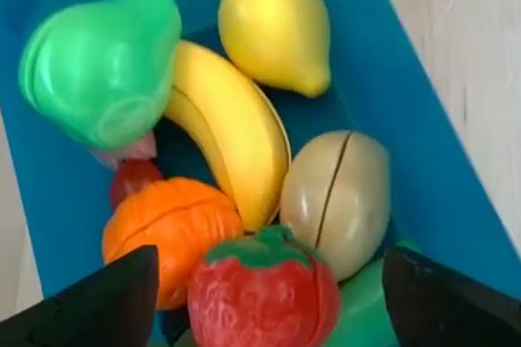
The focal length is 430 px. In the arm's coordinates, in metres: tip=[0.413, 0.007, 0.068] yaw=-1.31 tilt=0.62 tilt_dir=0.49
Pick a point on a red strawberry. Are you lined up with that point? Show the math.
Red strawberry: pixel (260, 310)
Where the gripper would land if lowered straight down: (275, 269)
Error right in the image ≈ -0.004 m
Error up in the image ≈ -0.010 m
Image right, in the arm's axes = (cos(yaw), sin(yaw)) = (cos(-1.31), sin(-1.31)) = (0.258, -0.966)
Image up, in the arm's axes = (-sin(yaw), cos(yaw)) = (0.966, 0.258)
Move = error right × image right + error up × image up = -0.004 × (0.258, -0.966) + (-0.010) × (0.966, 0.258) = (-0.011, 0.001) m
Target = tip + move = (0.413, 0.007) + (-0.011, 0.001) = (0.402, 0.008) m
Distance to move = √((-0.011)² + 0.001²) = 0.011 m
Lined up (within 0.02 m)? 0.011 < 0.02, so yes
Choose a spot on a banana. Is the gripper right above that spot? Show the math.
Banana: pixel (228, 123)
Where the gripper would land if lowered straight down: (275, 269)
Error right in the image ≈ -0.018 m
Error up in the image ≈ 0.056 m
Image right, in the arm's axes = (cos(yaw), sin(yaw)) = (cos(-1.31), sin(-1.31)) = (0.258, -0.966)
Image up, in the arm's axes = (-sin(yaw), cos(yaw)) = (0.966, 0.258)
Move = error right × image right + error up × image up = -0.018 × (0.258, -0.966) + 0.056 × (0.966, 0.258) = (0.049, 0.032) m
Target = tip + move = (0.413, 0.007) + (0.049, 0.032) = (0.462, 0.039) m
Distance to move = √(0.049² + 0.032²) = 0.059 m
Lined up (within 0.02 m)? 0.059 ≥ 0.02, so no
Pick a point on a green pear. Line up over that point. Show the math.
Green pear: pixel (102, 69)
Where the gripper would land if lowered straight down: (275, 269)
Error right in the image ≈ -0.052 m
Error up in the image ≈ 0.062 m
Image right, in the arm's axes = (cos(yaw), sin(yaw)) = (cos(-1.31), sin(-1.31)) = (0.258, -0.966)
Image up, in the arm's axes = (-sin(yaw), cos(yaw)) = (0.966, 0.258)
Move = error right × image right + error up × image up = -0.052 × (0.258, -0.966) + 0.062 × (0.966, 0.258) = (0.046, 0.066) m
Target = tip + move = (0.413, 0.007) + (0.046, 0.066) = (0.459, 0.073) m
Distance to move = √(0.046² + 0.066²) = 0.080 m
Lined up before moving (within 0.02 m)? 0.080 ≥ 0.02, so no
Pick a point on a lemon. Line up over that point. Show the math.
Lemon: pixel (273, 27)
Where the gripper would land if lowered straight down: (275, 269)
Error right in the image ≈ 0.000 m
Error up in the image ≈ 0.089 m
Image right, in the arm's axes = (cos(yaw), sin(yaw)) = (cos(-1.31), sin(-1.31)) = (0.258, -0.966)
Image up, in the arm's axes = (-sin(yaw), cos(yaw)) = (0.966, 0.258)
Move = error right × image right + error up × image up = 0.000 × (0.258, -0.966) + 0.089 × (0.966, 0.258) = (0.086, 0.023) m
Target = tip + move = (0.413, 0.007) + (0.086, 0.023) = (0.499, 0.030) m
Distance to move = √(0.086² + 0.023²) = 0.089 m
Lined up before moving (within 0.02 m)? 0.089 ≥ 0.02, so no
